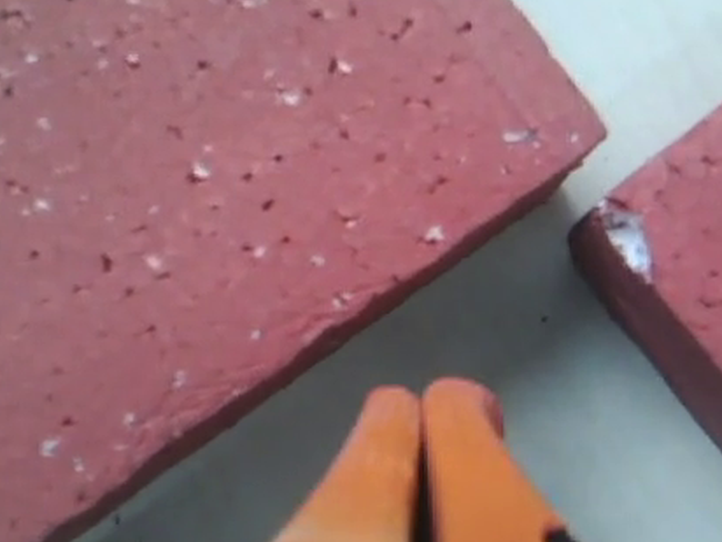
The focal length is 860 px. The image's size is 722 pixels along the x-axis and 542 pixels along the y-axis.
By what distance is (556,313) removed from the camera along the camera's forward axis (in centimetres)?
16.1

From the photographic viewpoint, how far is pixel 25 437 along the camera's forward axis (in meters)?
0.123

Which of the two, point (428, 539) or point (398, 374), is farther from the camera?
point (398, 374)

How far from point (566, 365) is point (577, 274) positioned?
0.057 feet

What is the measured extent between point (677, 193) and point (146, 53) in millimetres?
77

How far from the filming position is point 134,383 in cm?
12.2

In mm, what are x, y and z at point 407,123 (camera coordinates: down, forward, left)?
(-21, 120, -6)

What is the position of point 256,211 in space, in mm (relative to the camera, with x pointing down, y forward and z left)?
(-8, 121, 14)

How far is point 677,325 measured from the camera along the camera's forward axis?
121mm

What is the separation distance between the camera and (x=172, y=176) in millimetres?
123

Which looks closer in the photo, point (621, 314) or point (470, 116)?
point (470, 116)

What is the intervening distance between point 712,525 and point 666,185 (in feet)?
0.239

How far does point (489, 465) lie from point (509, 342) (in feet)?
0.228

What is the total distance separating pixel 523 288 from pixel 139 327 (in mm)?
73

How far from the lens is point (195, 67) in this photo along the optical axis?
123mm

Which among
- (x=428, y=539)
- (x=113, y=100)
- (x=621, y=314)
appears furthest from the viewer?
(x=621, y=314)

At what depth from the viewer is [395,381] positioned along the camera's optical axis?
0.164 meters

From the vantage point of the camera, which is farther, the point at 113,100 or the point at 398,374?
the point at 398,374

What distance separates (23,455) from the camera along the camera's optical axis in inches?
4.83

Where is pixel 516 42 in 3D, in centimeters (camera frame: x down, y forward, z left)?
(-3.2, 11.8, -2.2)

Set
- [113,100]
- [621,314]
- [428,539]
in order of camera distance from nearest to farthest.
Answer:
[428,539]
[113,100]
[621,314]

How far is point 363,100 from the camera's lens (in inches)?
4.74

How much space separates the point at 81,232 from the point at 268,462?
0.063 metres
